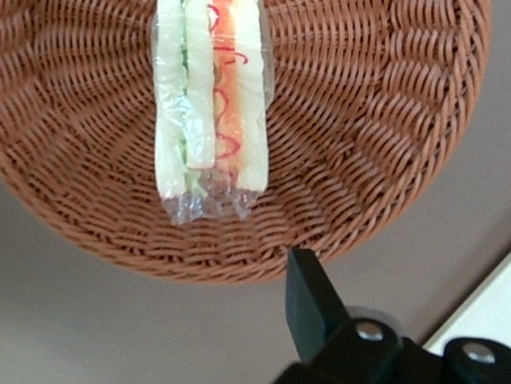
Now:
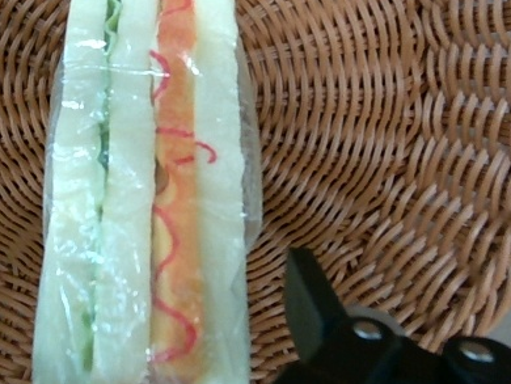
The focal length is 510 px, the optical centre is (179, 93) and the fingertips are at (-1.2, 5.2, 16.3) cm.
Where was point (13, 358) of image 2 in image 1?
[119, 221]
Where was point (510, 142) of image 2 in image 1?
[439, 57]
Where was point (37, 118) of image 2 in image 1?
[130, 59]
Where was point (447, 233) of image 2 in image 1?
[405, 123]
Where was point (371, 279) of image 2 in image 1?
[358, 161]
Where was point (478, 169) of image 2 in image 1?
[423, 78]
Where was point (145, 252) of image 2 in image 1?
[211, 105]
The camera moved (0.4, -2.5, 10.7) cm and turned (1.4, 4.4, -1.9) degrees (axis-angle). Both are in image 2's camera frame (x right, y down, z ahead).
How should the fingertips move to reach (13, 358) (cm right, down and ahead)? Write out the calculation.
Match in image 1: (119, 221)
Lens distortion: small
Corrected for the turn = (119, 221) rotated by (-1.4, -4.4, 1.9) degrees = (74, 233)
Parallax in y = 233 - 358 = -125 px
Pixels from centre = 233 - 93 = 140 px
Depth = (focal length × move down - pixels from centre × move ahead) / parallax = (510 × (-2.5) - 140 × 10.7) / (-125) = (-1275 - 1498) / (-125) = -2773 / (-125) = 22.2 cm
Right of the camera = (x - centre x) × depth / focal length = (13 - 179) × 22.2 / 510 = -7.2 cm
Down from the camera = (y - centre y) × depth / focal length = (358 - 93) × 22.2 / 510 = 11.5 cm
From the fingertips = (right, down, depth) - fingertips = (-7.2, 11.5, 22.2) - (-1.2, 5.2, 16.3) = (-6.0, 6.3, 5.9) cm
Would the fingertips close on that exact spot? no
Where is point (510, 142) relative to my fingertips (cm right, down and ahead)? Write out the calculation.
Match in image 1: (439, 57)
Lens distortion: small
Corrected for the turn = (439, 57) rotated by (-1.4, -4.4, 1.9) degrees = (392, 78)
Parallax in x = 392 - 510 = -118 px
Pixels from centre = 392 - 179 = 213 px
Depth = (focal length × move right - pixels from centre × move ahead) / parallax = (510 × 0.4 - 213 × 10.7) / (-118) = (204 - 2279.1) / (-118) = -2075.1 / (-118) = 17.6 cm
Right of the camera = (x - centre x) × depth / focal length = (510 - 179) × 17.6 / 510 = 11.4 cm
Down from the camera = (y - centre y) × depth / focal length = (142 - 93) × 17.6 / 510 = 1.7 cm
From the fingertips = (right, down, depth) - fingertips = (11.4, 1.7, 17.6) - (-1.2, 5.2, 16.3) = (12.6, -3.5, 1.3) cm
Would the fingertips close on that exact spot? no
